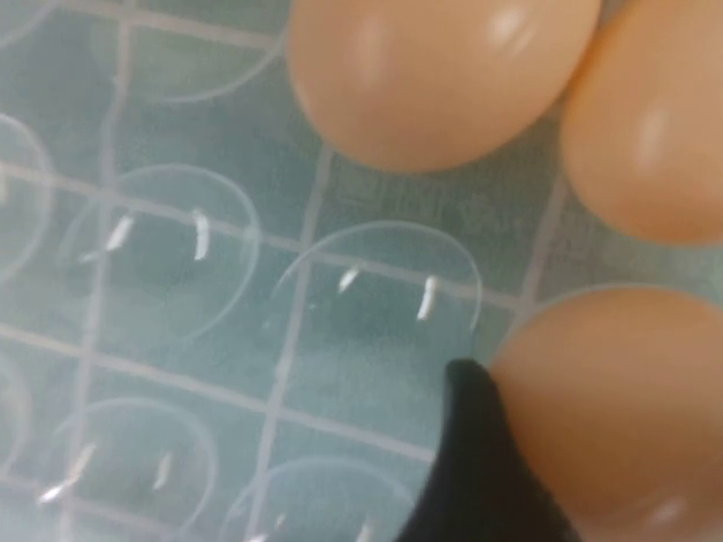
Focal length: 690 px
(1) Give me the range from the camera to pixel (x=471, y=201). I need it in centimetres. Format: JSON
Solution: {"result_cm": 15}
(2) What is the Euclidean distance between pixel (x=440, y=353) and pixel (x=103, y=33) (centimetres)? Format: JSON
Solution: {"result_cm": 10}
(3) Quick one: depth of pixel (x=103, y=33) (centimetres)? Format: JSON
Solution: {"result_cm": 15}
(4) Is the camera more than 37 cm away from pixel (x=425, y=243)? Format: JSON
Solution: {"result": false}
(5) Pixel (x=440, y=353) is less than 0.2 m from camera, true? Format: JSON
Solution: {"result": true}
